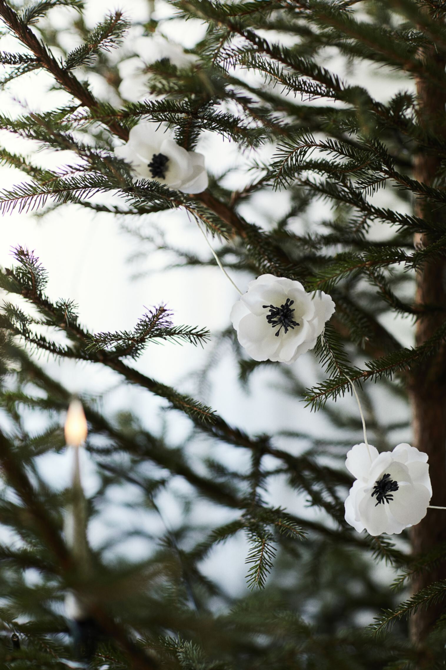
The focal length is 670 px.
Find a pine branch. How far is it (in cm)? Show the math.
Pixel: (145, 334)
Edge pixels: (86, 346), (206, 330)
Span in the image = √((206 - 86)² + (346 - 330)²) = 121 px
Actual span ≈ 8.5 cm
Distance from the camera = focal length · actual span / span in the image = 670 · 8.5 / 121 = 47.1 cm
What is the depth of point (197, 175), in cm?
49.7
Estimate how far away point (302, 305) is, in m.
0.442
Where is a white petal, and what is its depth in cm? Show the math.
Pixel: (353, 505)
Edge pixels: (354, 529), (356, 480)
Span in the image = √((356 - 354)² + (529 - 480)²) = 49 px
Actual span ≈ 3.2 cm
Distance from the camera = focal length · actual span / span in the image = 670 · 3.2 / 49 = 43.8 cm
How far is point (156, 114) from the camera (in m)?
0.478
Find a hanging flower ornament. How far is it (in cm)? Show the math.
Pixel: (280, 319)
Edge pixels: (233, 324), (334, 311)
Span in the image = √((334 - 233)² + (324 - 311)²) = 102 px
Actual span ≈ 6.7 cm
Distance from the camera = focal length · actual span / span in the image = 670 · 6.7 / 102 = 44.0 cm
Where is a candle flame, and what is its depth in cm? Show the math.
Pixel: (75, 424)
Edge pixels: (75, 399), (75, 446)
Span in the image = 446 - 399 = 47 px
Actual span ≈ 3.1 cm
Distance from the camera = focal length · actual span / span in the image = 670 · 3.1 / 47 = 44.2 cm
